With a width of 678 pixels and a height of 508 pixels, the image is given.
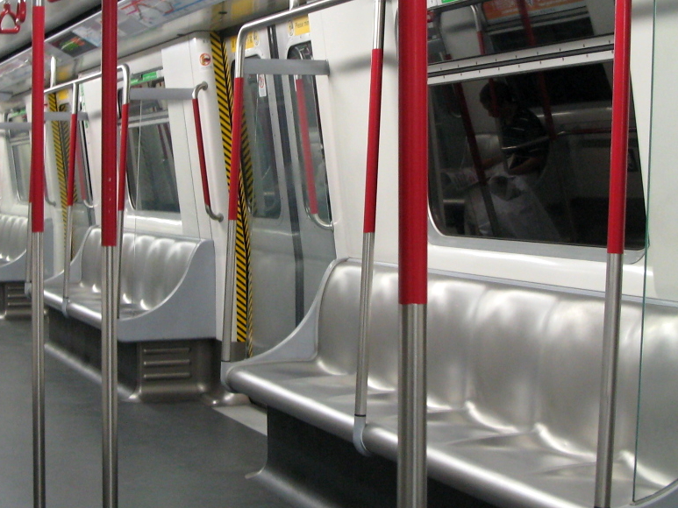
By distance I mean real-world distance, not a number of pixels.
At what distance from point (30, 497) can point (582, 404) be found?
2.60 m

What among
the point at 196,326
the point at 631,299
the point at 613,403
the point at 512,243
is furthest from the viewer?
the point at 196,326

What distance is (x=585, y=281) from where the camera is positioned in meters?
4.53

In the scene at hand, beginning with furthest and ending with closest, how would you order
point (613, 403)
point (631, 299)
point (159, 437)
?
point (159, 437)
point (631, 299)
point (613, 403)

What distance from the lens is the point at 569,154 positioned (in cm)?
472

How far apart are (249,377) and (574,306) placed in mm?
1738

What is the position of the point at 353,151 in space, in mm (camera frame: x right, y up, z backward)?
(77, 582, -6131)

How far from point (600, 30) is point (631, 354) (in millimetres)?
1416

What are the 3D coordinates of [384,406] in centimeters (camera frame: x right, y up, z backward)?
(19, -64, -466)

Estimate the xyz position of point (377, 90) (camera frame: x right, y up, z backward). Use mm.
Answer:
(150, 637, -4225)

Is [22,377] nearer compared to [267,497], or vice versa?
[267,497]

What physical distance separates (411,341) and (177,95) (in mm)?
5925

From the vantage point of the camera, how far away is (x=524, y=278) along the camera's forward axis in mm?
4864

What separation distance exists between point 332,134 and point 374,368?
5.20 ft

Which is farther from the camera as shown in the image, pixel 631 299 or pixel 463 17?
pixel 463 17

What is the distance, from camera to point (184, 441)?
20.1 feet

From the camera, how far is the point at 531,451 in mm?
3947

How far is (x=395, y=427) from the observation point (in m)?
4.27

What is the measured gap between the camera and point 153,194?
28.9ft

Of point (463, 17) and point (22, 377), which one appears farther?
point (22, 377)

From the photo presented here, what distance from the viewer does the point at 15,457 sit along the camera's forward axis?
19.1 feet

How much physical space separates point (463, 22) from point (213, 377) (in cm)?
344

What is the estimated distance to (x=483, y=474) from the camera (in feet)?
11.7
